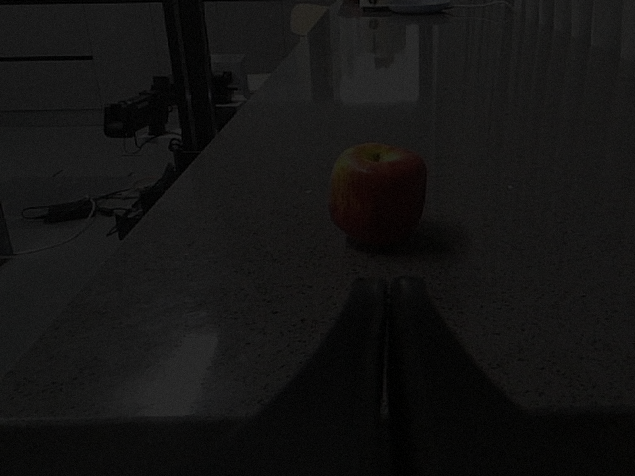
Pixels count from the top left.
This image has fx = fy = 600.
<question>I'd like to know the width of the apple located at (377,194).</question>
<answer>Around 68 millimetres, I'd say.</answer>
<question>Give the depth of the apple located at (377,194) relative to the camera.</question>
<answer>Its depth is about 407 millimetres.</answer>
